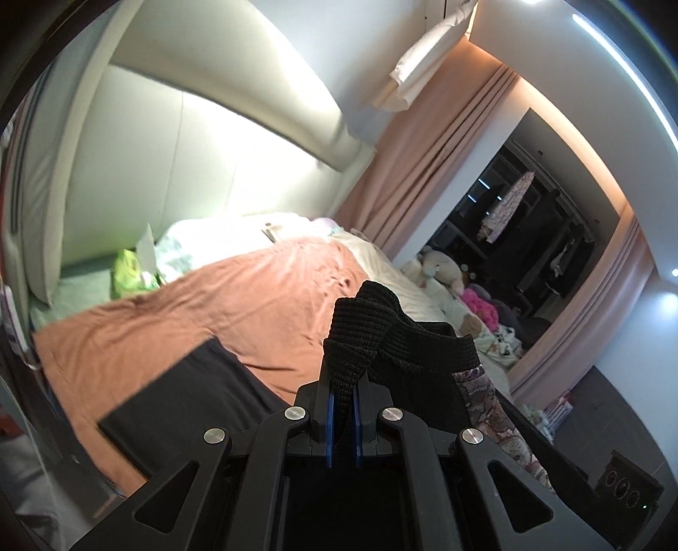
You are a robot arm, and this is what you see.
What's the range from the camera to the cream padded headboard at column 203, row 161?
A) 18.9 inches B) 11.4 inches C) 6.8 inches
A)
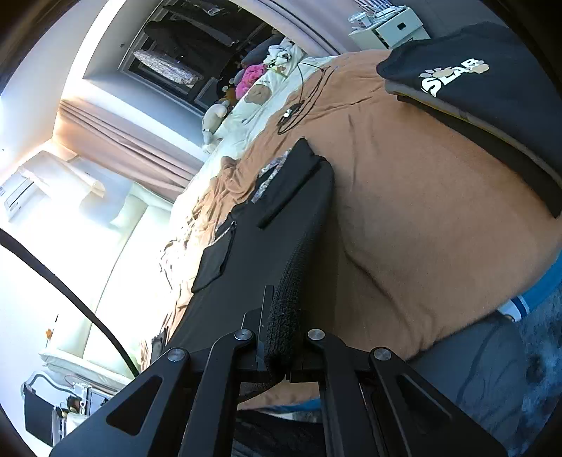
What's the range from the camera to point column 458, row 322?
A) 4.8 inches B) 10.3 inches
A)
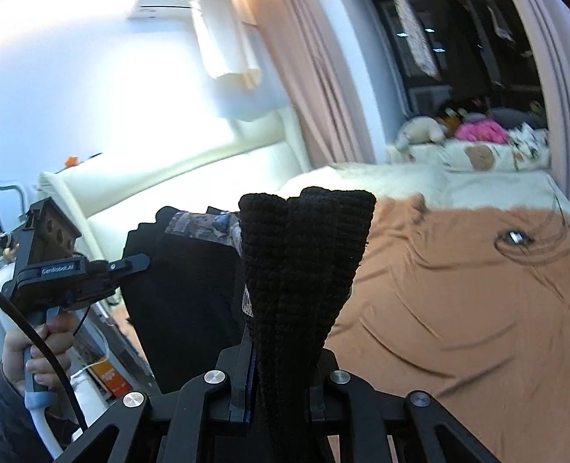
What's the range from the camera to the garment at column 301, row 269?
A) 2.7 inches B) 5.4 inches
A)
